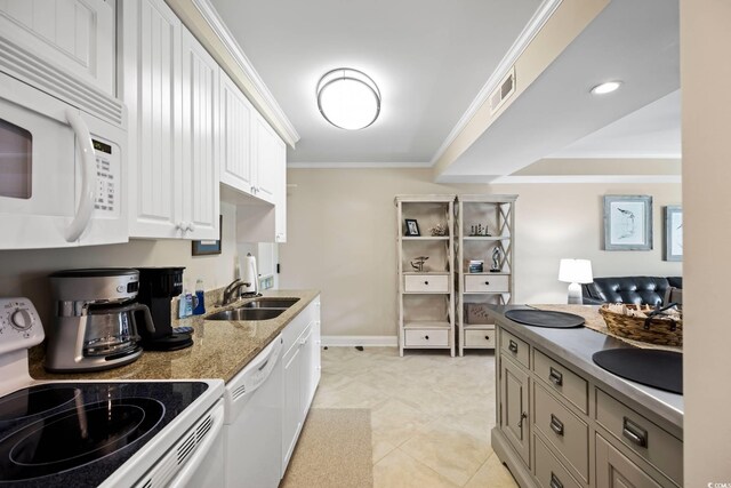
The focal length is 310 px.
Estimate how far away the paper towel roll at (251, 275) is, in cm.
274.9
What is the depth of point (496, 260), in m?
3.921
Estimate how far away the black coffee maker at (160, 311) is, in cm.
136.9
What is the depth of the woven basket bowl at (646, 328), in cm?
135.1
